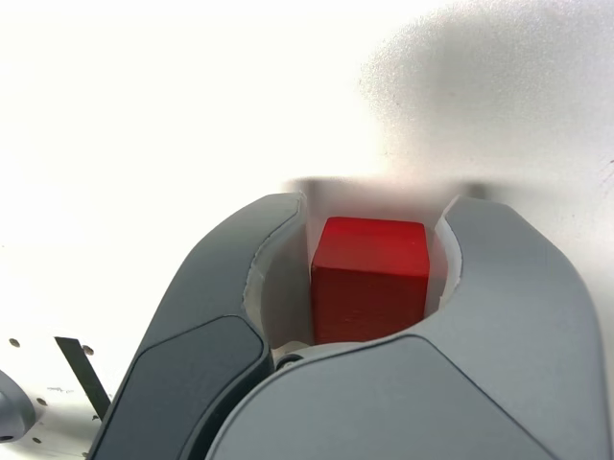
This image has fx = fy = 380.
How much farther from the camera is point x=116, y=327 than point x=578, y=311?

16.9cm

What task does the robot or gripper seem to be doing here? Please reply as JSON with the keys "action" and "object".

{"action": "grasping", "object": "red cube"}

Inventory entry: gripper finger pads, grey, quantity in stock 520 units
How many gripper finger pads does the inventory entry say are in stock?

The entry lists 520 units in stock.

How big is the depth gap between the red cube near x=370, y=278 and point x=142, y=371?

5.7cm

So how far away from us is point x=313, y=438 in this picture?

5.1cm

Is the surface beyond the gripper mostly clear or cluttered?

Mostly clear

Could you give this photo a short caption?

Red cube between grey gripper fingers

